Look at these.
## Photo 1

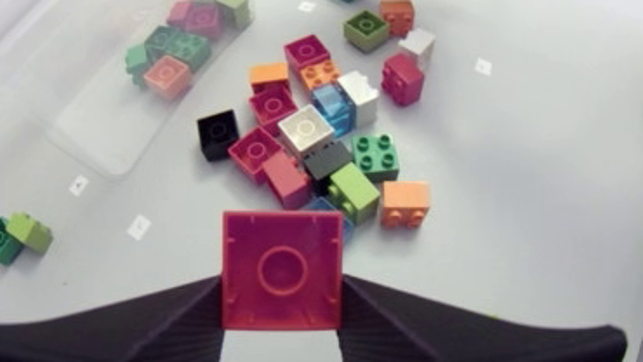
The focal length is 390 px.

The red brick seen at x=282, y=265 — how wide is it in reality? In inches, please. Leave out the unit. 1.3
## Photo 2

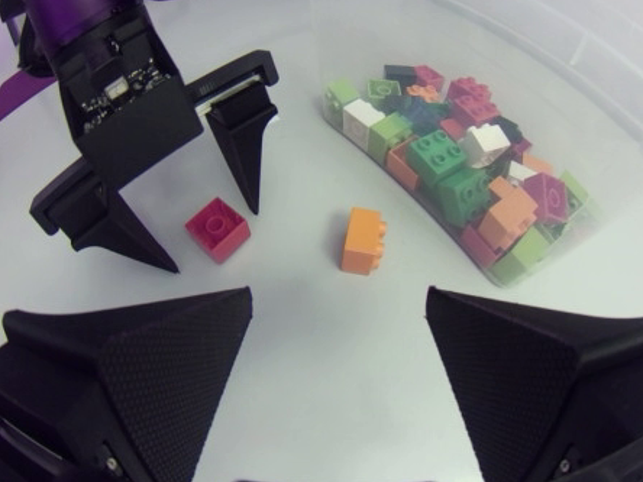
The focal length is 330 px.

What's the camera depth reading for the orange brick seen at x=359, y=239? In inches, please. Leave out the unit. 7.8
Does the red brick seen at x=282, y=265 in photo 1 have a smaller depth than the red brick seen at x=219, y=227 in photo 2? Yes.
